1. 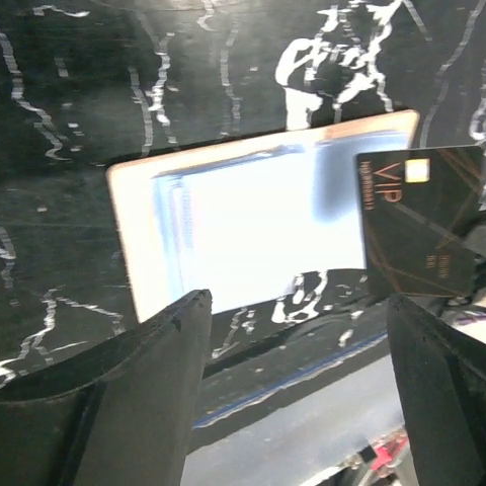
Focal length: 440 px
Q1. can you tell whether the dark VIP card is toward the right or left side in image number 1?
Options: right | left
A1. right

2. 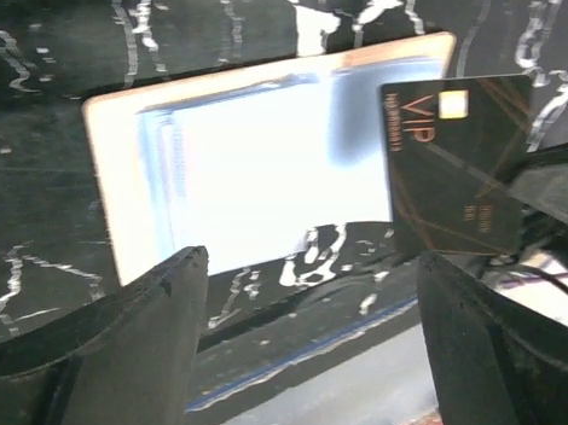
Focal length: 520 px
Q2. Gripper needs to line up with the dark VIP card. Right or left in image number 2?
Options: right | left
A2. right

